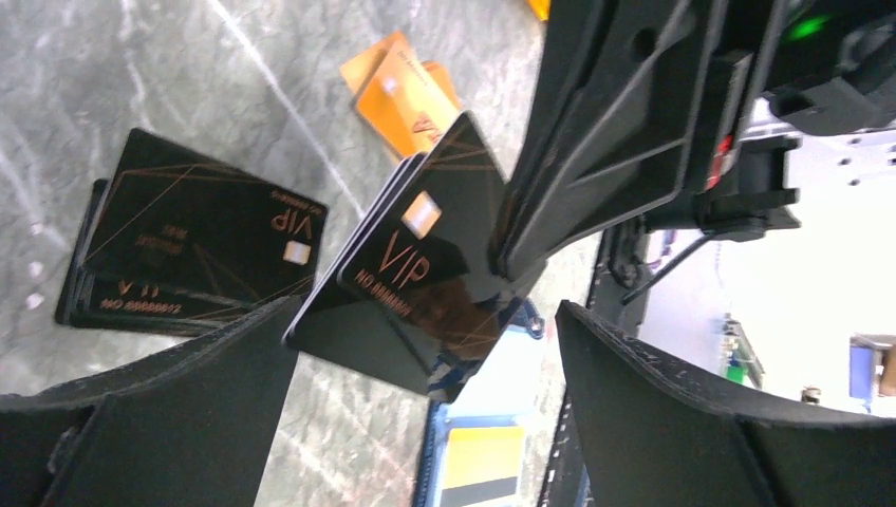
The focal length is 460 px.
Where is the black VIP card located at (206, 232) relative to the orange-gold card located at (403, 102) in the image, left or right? Left.
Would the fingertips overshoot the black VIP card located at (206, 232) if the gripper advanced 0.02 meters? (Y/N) N.
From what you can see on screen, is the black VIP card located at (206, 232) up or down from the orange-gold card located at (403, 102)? Down.
